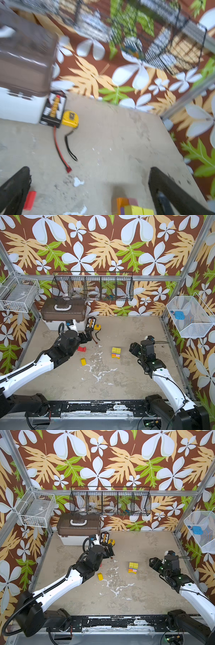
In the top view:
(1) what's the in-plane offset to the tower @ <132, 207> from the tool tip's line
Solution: 97 millimetres to the right, 220 millimetres down.
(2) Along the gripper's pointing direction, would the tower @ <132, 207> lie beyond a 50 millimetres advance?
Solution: Yes.
